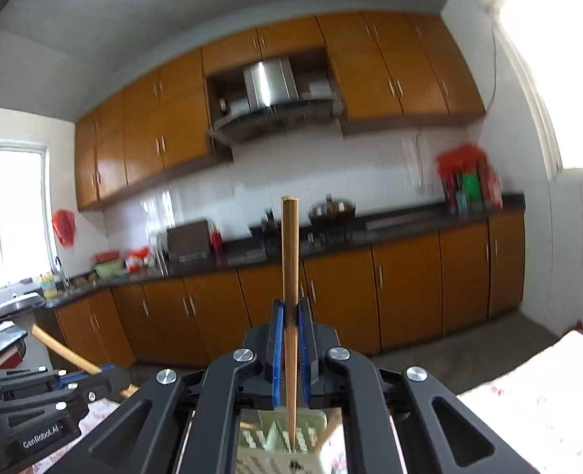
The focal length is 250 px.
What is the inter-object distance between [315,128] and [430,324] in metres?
1.626

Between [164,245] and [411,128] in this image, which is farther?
[164,245]

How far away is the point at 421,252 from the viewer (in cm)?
126.2

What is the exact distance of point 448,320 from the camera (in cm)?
128.3

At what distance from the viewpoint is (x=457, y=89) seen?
1.277 meters

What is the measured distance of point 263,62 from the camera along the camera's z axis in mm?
1482

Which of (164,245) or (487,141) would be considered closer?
(487,141)

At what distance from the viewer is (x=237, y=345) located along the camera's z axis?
4.789ft

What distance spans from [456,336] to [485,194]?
1043mm

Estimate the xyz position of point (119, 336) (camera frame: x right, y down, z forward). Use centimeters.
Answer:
(-138.3, 79.0, 152.6)

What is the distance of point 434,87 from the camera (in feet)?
4.286

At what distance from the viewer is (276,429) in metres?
0.220

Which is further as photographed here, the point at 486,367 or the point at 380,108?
the point at 380,108

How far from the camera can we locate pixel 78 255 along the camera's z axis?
173.2cm

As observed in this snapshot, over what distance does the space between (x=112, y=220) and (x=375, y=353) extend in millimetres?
2739

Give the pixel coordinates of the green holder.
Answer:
(283,462)

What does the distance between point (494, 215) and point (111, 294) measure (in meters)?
2.791

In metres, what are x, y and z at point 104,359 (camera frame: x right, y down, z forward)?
(-1.399, 0.907, 1.298)
